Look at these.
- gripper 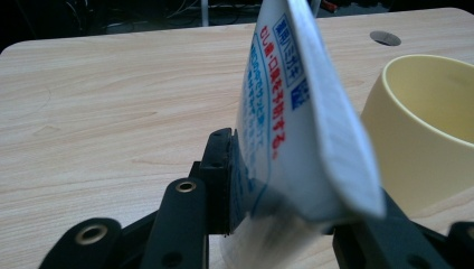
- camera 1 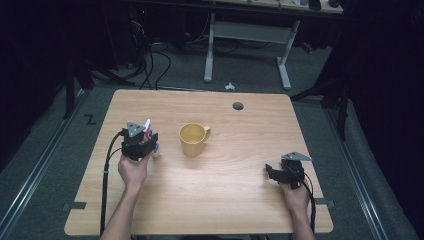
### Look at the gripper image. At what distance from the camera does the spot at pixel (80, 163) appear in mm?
211

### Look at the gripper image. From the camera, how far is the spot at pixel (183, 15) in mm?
1752

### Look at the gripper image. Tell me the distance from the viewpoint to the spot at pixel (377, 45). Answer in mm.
379

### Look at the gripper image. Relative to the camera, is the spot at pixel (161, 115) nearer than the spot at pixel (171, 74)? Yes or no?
yes

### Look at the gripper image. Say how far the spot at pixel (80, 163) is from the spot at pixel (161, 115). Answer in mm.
86

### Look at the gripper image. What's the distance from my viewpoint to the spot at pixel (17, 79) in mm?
276

